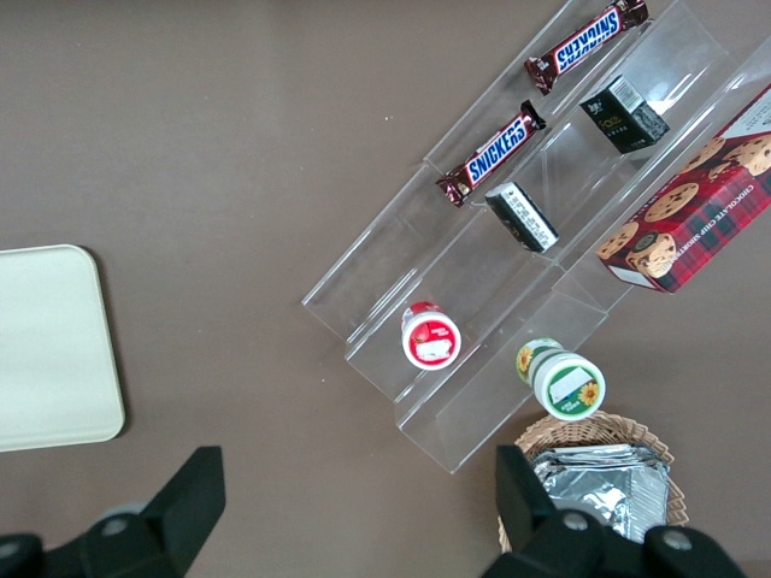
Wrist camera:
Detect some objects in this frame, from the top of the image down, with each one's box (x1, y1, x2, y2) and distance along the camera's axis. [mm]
- small black box: [581, 76, 670, 153]; 430 mm
- chocolate candy bar: [436, 101, 546, 207]; 510 mm
- chocolate candy bar: [485, 182, 559, 253]; 416 mm
- white red round container: [401, 301, 461, 371]; 392 mm
- white green round container: [517, 337, 606, 421]; 364 mm
- wicker basket: [499, 411, 689, 552]; 618 mm

